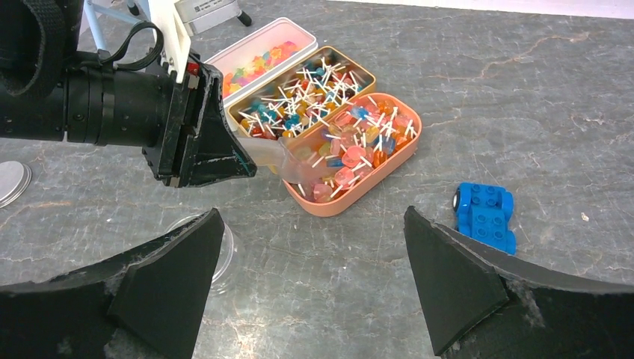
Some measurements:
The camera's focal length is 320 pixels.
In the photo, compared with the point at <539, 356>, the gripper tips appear higher.
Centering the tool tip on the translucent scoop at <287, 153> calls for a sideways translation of 2.9 centimetres to the left.
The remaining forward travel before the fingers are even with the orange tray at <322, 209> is 13.0 centimetres.
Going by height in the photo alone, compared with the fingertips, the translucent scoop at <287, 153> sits higher.
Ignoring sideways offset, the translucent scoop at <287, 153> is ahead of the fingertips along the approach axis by 16.5 centimetres.
